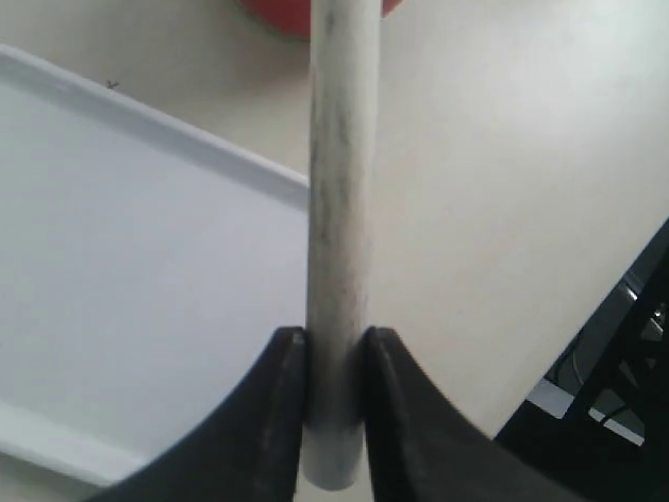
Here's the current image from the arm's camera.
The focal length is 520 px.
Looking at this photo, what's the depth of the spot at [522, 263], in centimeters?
The distance between the lens and the spot at [522, 263] is 35.4 cm.
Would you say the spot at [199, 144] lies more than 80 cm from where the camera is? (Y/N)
N
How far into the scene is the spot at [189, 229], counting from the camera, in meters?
The z-distance from the camera to the spot at [189, 229] is 0.308 m.
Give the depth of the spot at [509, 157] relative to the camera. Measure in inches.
In camera coordinates, the spot at [509, 157] has a depth of 14.4 in.
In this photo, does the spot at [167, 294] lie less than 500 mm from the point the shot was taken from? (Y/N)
Y
